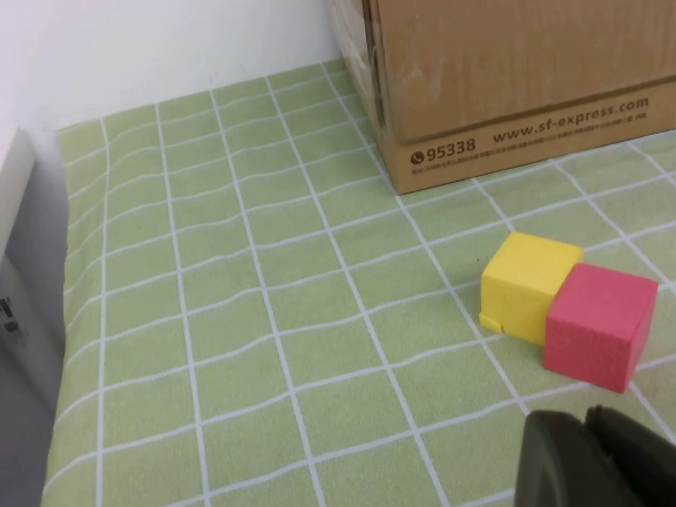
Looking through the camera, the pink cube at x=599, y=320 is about 30.3 cm away.
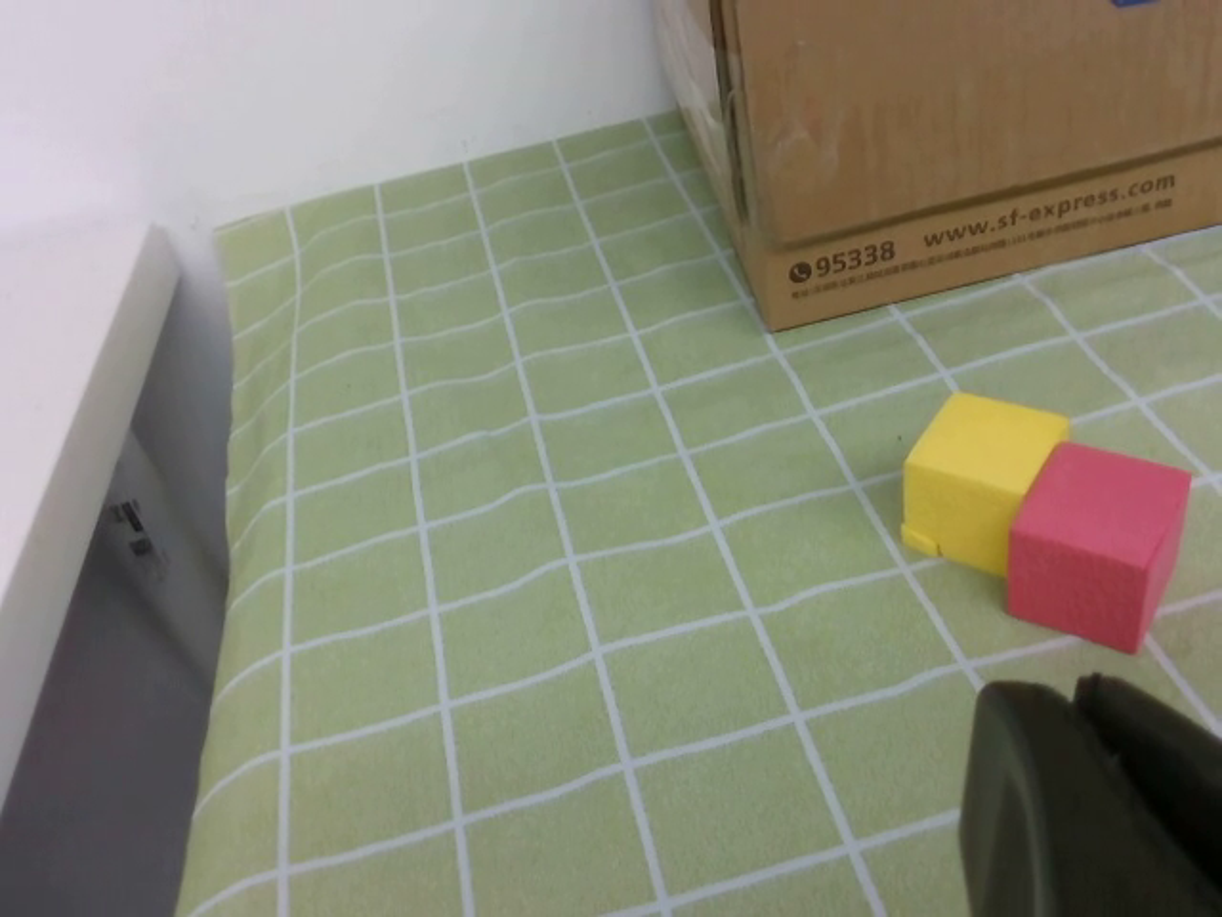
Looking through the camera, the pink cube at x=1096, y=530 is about 30.5 cm away.
